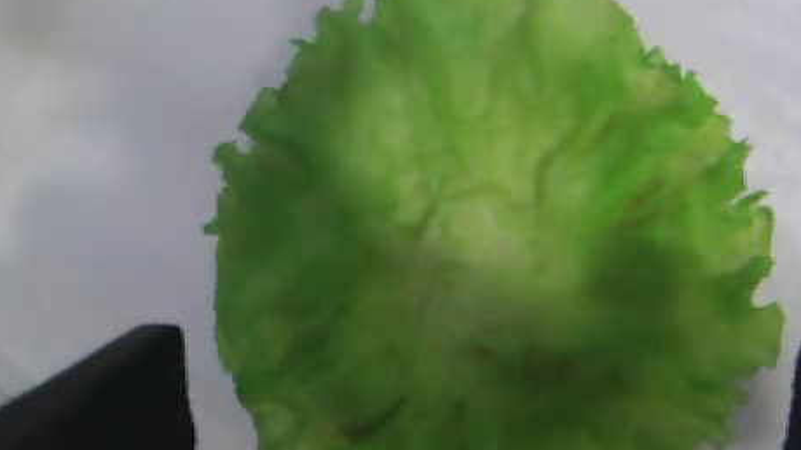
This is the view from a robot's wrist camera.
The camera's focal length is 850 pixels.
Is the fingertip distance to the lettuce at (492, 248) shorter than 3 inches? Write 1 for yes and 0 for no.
1
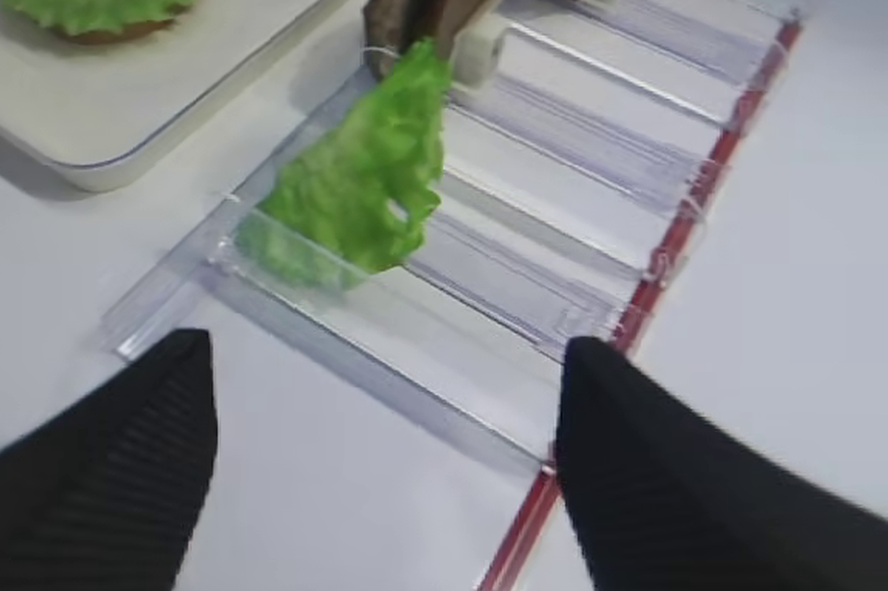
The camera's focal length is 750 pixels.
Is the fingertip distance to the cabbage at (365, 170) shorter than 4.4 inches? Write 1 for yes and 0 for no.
0
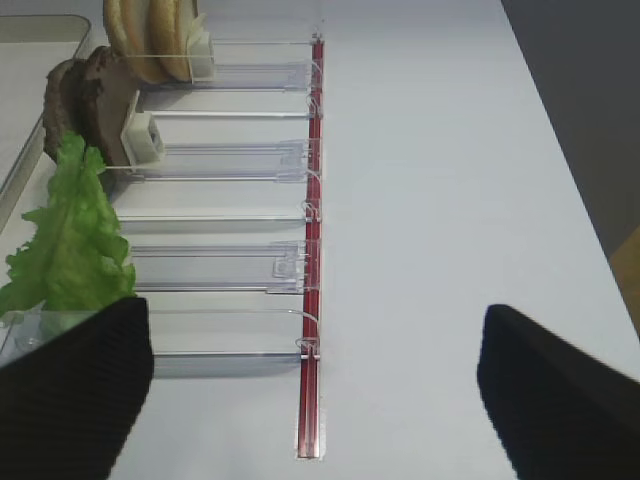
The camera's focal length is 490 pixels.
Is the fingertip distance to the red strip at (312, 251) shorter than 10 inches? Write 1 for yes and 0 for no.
1
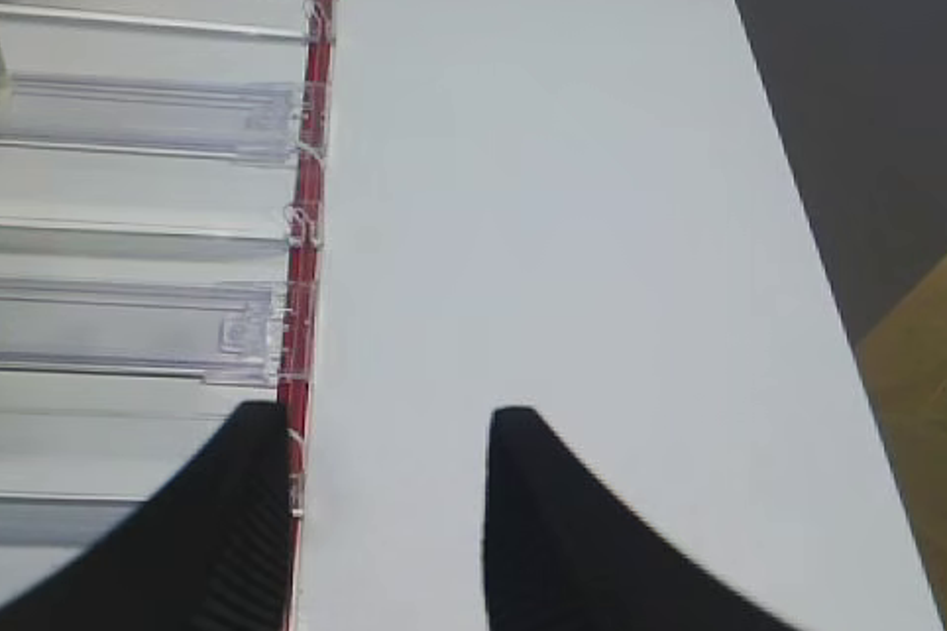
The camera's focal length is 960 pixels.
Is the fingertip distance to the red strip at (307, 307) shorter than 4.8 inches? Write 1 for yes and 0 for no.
0
